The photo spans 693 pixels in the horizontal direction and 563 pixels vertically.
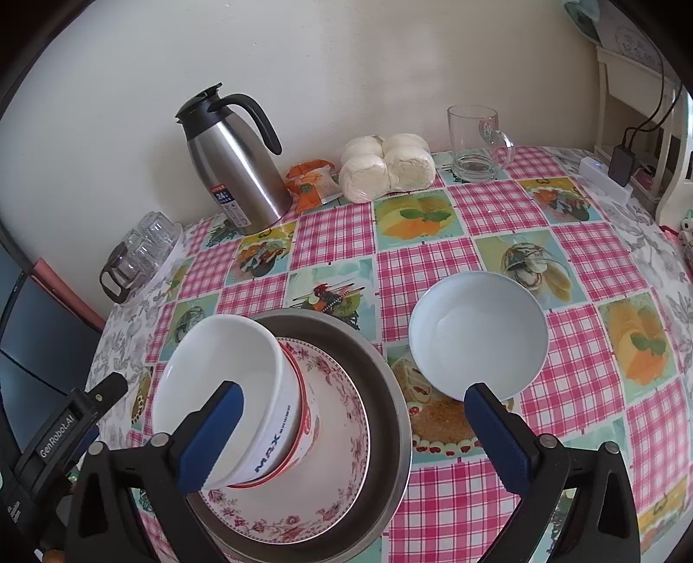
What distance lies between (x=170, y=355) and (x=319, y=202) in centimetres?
35.3

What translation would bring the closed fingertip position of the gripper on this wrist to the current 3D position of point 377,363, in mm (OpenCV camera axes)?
(18, 6, 61)

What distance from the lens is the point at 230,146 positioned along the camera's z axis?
331 mm

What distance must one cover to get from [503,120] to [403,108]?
0.22 m

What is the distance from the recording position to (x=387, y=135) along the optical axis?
0.45m

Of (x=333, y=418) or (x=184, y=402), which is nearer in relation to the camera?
(x=184, y=402)

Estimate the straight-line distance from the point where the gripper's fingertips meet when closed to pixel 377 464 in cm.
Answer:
7.8

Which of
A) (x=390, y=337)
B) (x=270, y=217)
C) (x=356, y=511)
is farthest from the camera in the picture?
(x=270, y=217)

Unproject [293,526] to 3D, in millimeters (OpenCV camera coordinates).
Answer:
(-45, 172, 151)

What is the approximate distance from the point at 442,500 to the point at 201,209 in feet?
2.47

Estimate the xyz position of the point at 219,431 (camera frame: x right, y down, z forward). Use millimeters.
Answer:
(-50, 48, 84)

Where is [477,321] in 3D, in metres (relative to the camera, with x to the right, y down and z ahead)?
(0.113, 0.014, 0.219)

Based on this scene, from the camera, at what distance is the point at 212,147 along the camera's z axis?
0.32 m

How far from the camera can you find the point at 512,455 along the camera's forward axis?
62mm

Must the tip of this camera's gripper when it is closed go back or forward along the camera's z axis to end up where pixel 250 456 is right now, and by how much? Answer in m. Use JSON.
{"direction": "back", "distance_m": 0.025}

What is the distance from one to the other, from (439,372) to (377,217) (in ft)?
0.82

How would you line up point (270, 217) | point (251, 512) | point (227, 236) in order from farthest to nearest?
point (227, 236), point (270, 217), point (251, 512)

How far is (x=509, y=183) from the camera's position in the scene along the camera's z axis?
340mm

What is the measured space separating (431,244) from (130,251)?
647 millimetres

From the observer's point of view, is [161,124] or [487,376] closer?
[487,376]

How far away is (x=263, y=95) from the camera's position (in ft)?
1.23

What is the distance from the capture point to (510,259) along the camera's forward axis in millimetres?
269

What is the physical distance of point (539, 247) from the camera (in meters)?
0.26

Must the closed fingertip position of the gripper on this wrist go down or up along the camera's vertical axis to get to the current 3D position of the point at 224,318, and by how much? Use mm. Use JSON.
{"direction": "up", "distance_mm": 28}

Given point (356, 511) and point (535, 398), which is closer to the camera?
point (356, 511)

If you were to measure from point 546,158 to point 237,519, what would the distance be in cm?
68.3

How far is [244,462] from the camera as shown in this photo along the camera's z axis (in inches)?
4.05
